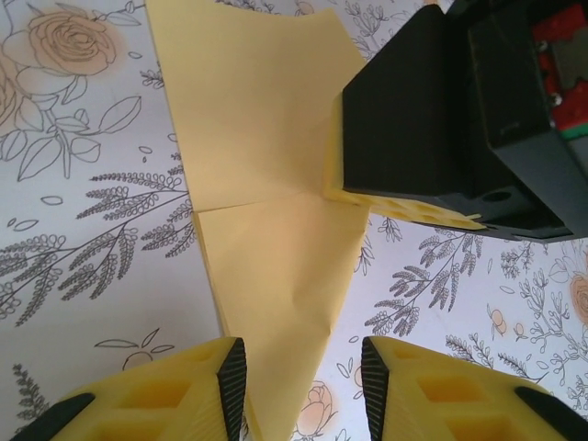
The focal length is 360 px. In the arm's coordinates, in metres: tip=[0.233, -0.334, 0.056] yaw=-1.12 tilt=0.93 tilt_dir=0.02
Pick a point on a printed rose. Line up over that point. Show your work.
Printed rose: at (317, 411)
Spot straight below the gripper: (247, 354)
Gap right in the picture ≈ 0.029 m
Gap up in the picture ≈ -0.020 m
Picture right, in the arm's axes = (cos(yaw), sin(yaw)) = (cos(-1.12), sin(-1.12)) = (0.436, -0.900)
Picture up, in the arm's axes = (-sin(yaw), cos(yaw)) = (0.900, 0.436)
Move = gap right × picture right + gap up × picture up = 0.029 × (0.436, -0.900) + (-0.020) × (0.900, 0.436) = (-0.005, -0.035) m
New position = tip + move = (0.233, -0.334) + (-0.005, -0.035) = (0.228, -0.369) m
Distance to move = √((-0.005)² + (-0.035)²) = 0.035 m
Lined up to begin with (within 0.02 m)? 0.035 ≥ 0.02, so no
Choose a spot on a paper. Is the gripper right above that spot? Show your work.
Paper: at (252, 92)
Spot straight below the gripper: (247, 354)
Gap right in the picture ≈ -0.005 m
Gap up in the picture ≈ 0.111 m
Picture right, in the arm's axes = (cos(yaw), sin(yaw)) = (cos(-1.12), sin(-1.12)) = (0.436, -0.900)
Picture up, in the arm's axes = (-sin(yaw), cos(yaw)) = (0.900, 0.436)
Move = gap right × picture right + gap up × picture up = -0.005 × (0.436, -0.900) + 0.111 × (0.900, 0.436) = (0.098, 0.053) m
New position = tip + move = (0.233, -0.334) + (0.098, 0.053) = (0.331, -0.281) m
Distance to move = √(0.098² + 0.053²) = 0.111 m
Lined up (within 0.02 m)? 0.111 ≥ 0.02, so no
